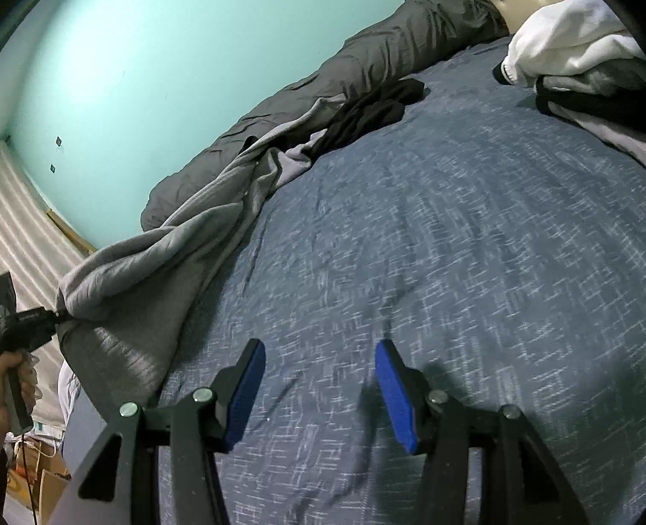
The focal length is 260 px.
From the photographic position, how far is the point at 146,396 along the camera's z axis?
278mm

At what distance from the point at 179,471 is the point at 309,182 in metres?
0.47

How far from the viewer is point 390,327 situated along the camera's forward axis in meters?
0.17

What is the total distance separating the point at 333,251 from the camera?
0.27m

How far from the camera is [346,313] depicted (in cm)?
20.6

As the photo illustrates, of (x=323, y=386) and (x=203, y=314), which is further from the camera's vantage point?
(x=203, y=314)

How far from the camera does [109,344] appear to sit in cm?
26.0

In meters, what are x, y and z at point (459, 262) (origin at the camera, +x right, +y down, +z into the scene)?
(0.096, -0.002, 0.167)

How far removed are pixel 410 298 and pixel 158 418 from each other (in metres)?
0.16

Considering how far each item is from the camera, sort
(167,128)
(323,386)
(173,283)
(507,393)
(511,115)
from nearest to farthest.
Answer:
(507,393) < (323,386) < (511,115) < (173,283) < (167,128)

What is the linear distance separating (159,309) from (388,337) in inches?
13.32

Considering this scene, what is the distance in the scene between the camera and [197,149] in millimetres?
1105

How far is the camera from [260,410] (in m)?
0.19

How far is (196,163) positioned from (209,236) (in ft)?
2.49

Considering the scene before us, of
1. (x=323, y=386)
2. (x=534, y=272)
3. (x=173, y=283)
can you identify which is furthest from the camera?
(x=173, y=283)

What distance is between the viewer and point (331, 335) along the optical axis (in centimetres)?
20.1

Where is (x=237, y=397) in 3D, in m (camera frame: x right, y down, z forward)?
(-0.028, 0.044, 0.074)

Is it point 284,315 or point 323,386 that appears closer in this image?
point 323,386

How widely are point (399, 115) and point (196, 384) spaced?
1.798 ft

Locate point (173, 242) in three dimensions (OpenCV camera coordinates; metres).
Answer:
(-0.215, -0.031, 0.335)

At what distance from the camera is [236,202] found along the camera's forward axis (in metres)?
0.51

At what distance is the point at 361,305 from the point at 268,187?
0.42m
